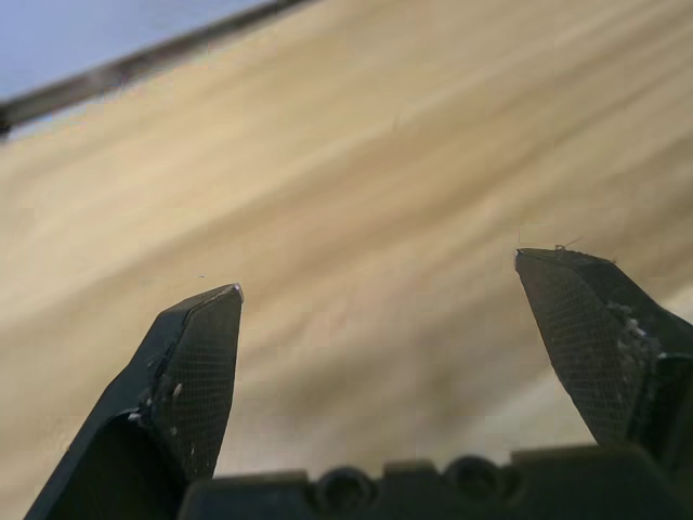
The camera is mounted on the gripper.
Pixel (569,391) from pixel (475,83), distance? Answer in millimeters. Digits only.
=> 179
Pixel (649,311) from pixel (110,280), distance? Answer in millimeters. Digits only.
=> 193
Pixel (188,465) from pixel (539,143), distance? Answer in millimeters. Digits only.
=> 201
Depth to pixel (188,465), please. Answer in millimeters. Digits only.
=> 69
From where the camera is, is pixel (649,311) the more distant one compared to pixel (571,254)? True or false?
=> false
